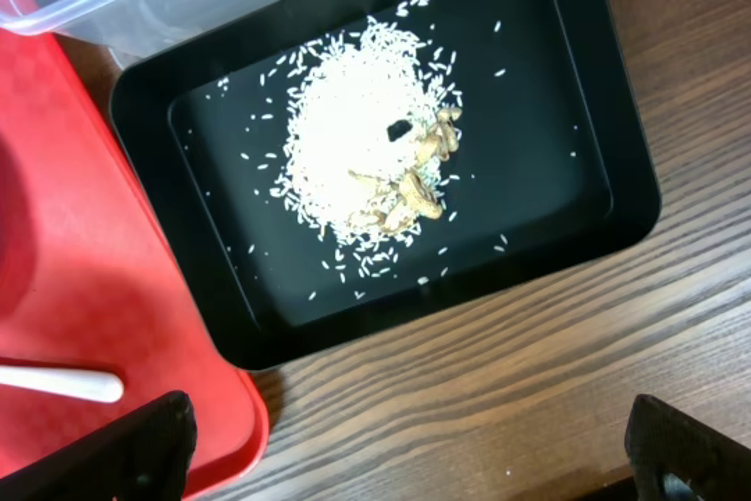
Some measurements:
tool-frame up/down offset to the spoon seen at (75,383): 143 mm down.
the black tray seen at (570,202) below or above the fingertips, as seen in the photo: Above.
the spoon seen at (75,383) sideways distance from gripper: 234 mm left.
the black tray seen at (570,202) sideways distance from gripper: 99 mm right.
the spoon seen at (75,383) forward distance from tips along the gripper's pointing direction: 171 mm.
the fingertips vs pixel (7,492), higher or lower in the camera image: Higher.
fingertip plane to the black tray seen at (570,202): 198 mm.
